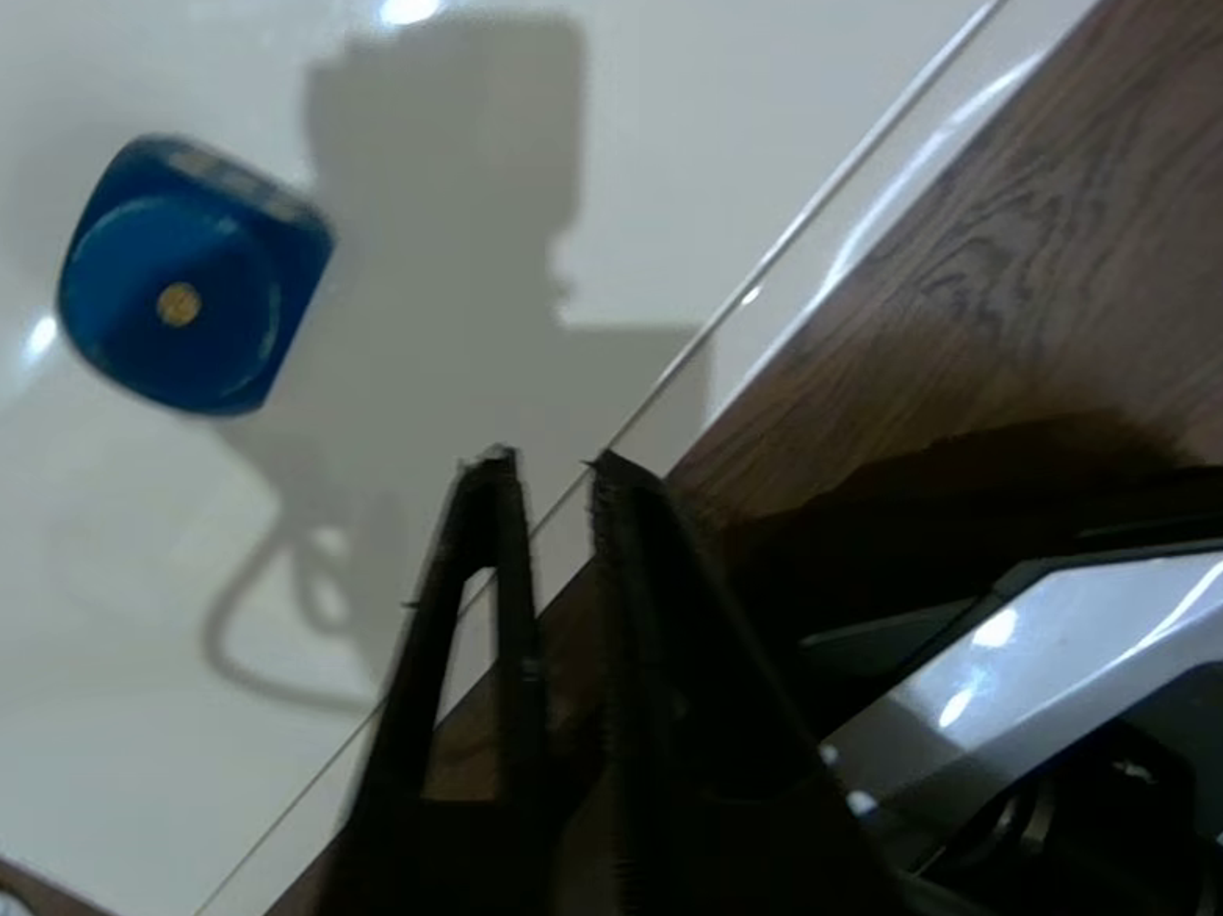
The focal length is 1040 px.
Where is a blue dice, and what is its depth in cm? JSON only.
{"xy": [201, 246], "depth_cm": 22.1}
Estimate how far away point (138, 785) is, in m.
0.338
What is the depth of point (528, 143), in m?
0.260
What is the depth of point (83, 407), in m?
0.284
